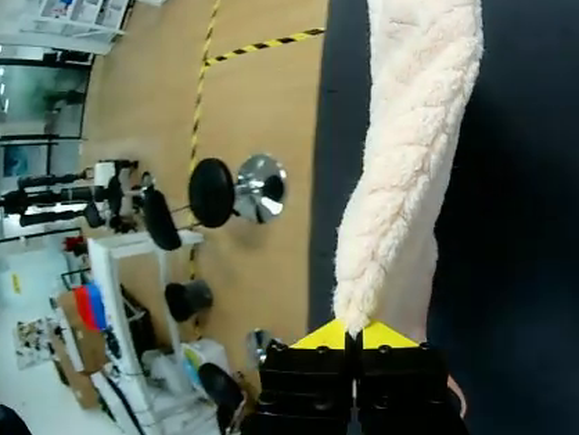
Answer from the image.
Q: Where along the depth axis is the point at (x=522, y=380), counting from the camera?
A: 30cm
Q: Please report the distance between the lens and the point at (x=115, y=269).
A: 131cm
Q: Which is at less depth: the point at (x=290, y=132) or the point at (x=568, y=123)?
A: the point at (x=568, y=123)
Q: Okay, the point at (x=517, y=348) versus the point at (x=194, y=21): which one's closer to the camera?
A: the point at (x=517, y=348)
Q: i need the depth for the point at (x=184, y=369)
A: 190cm
